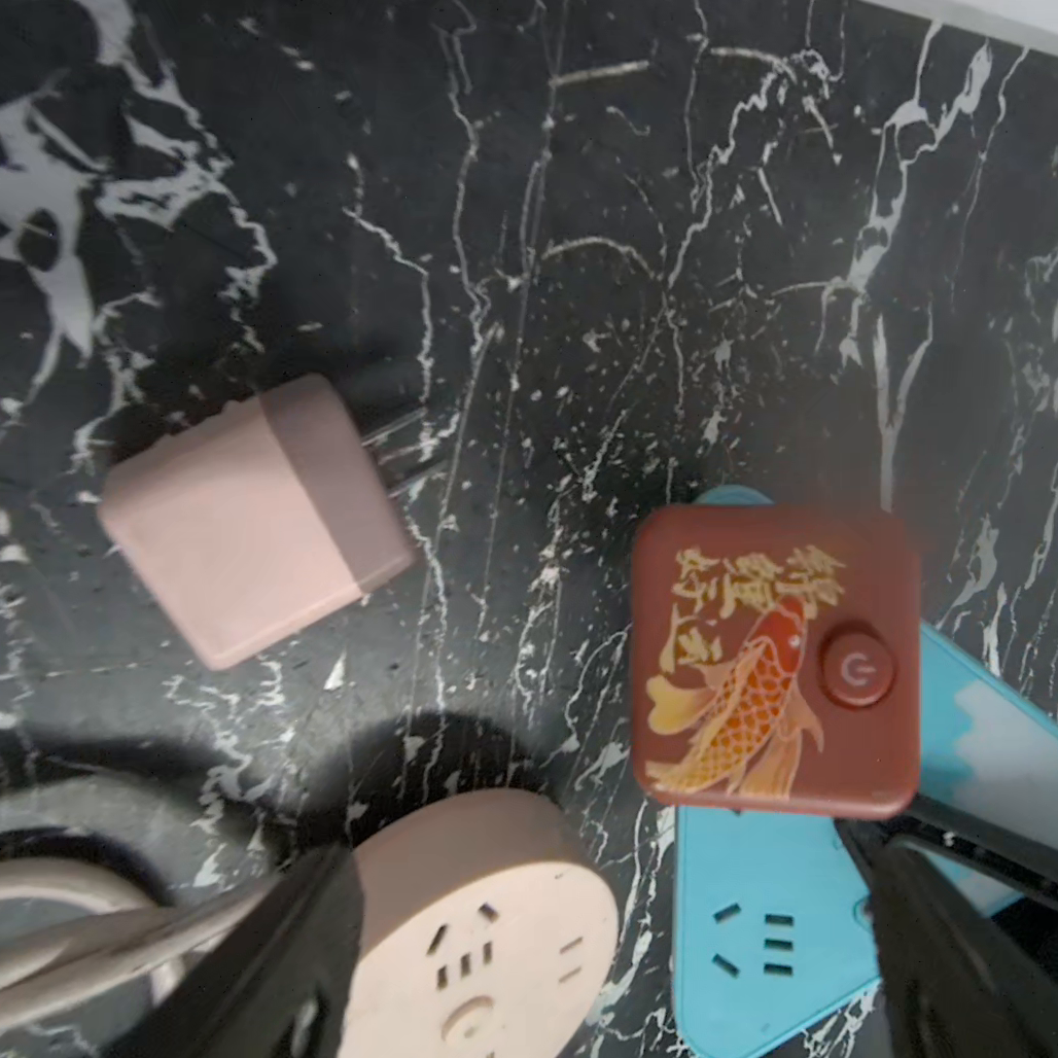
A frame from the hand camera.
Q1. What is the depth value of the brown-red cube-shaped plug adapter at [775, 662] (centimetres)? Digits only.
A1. 12.9

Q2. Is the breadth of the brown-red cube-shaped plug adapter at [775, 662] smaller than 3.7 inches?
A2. yes

